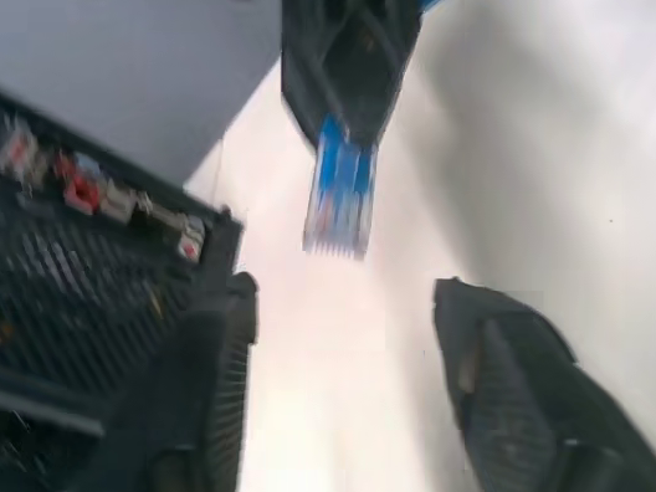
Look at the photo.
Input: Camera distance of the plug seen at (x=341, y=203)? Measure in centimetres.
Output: 8.4 centimetres
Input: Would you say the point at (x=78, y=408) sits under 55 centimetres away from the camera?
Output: yes
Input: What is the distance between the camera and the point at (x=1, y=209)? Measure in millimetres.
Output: 281 millimetres
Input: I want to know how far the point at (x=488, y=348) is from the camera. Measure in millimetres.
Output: 75 millimetres
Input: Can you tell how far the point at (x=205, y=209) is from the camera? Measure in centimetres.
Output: 38.8 centimetres
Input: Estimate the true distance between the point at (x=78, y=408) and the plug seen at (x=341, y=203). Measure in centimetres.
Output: 23.9 centimetres
